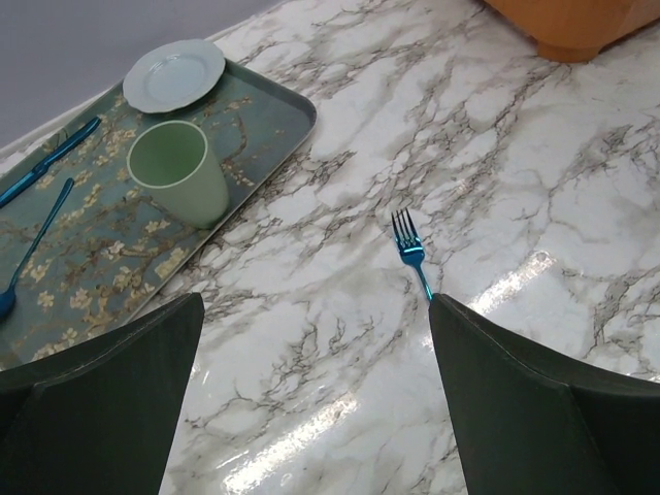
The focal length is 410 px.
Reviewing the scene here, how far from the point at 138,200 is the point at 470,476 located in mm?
488

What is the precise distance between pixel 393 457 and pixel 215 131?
432 mm

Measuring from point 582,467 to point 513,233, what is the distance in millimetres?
378

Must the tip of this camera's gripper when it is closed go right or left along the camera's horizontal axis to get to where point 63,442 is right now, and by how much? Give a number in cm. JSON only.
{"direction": "left", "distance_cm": 4.4}

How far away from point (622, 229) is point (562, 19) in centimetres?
24.9

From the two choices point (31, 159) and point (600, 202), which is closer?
point (600, 202)

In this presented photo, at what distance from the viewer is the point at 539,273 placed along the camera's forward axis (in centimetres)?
38.6

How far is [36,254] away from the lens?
18.87 inches

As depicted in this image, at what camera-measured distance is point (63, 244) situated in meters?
0.479

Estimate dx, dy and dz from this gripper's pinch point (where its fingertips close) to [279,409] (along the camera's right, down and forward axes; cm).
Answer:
(-4.2, 12.4, 21.6)

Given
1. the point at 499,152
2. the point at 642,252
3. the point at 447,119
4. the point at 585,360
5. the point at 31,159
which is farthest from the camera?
the point at 31,159

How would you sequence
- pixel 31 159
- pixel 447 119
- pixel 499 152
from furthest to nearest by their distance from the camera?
1. pixel 31 159
2. pixel 447 119
3. pixel 499 152

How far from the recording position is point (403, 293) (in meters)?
0.397

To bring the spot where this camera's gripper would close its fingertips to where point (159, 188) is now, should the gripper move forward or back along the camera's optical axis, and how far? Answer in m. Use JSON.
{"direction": "forward", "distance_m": 0.210}

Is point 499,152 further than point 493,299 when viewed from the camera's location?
Yes

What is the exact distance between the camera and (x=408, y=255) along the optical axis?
412mm

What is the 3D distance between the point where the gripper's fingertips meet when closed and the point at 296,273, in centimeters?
27.7

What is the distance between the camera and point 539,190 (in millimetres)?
426

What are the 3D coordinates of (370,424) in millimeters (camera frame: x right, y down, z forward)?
(33, 149, 349)

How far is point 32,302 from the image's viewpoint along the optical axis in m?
0.450

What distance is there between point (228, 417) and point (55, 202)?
0.365 metres

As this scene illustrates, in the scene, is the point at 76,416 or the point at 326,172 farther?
the point at 326,172

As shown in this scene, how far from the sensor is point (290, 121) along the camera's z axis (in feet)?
1.695

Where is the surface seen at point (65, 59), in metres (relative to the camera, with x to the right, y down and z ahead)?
(-0.374, -0.270, 0.559)

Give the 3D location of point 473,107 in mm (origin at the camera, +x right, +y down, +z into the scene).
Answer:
(172, -176, 489)

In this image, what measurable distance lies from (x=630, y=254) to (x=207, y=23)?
2.124 feet

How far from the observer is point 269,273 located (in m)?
0.429
